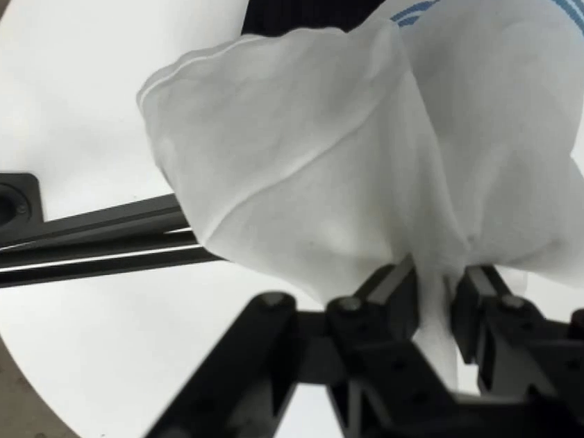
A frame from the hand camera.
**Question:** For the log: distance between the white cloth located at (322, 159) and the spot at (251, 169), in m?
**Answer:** 0.025 metres or so.

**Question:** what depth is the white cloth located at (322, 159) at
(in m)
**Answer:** The camera is 0.163 metres from the white cloth located at (322, 159).

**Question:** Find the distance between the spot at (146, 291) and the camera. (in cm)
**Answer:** I'd estimate 64.9 centimetres.

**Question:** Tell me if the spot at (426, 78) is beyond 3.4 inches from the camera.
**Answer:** yes

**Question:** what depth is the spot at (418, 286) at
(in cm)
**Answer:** Roughly 13.7 centimetres from the viewpoint.

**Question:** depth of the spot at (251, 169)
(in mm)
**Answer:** The depth is 172 millimetres.

